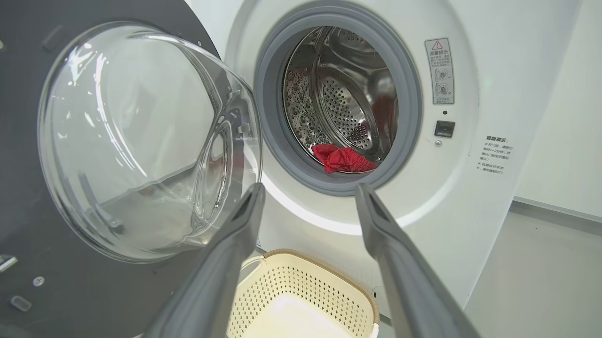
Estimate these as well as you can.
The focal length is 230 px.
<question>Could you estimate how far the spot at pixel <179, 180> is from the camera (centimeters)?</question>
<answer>23.9 cm</answer>
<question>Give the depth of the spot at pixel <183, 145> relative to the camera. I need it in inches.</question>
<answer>9.6 in</answer>
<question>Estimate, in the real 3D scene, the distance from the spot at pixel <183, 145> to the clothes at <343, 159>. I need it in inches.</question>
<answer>13.1 in</answer>
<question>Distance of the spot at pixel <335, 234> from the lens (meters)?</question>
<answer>0.471 m</answer>
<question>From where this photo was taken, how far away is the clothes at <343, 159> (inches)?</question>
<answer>19.6 in</answer>
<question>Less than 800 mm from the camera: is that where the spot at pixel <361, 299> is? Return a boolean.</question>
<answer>true</answer>
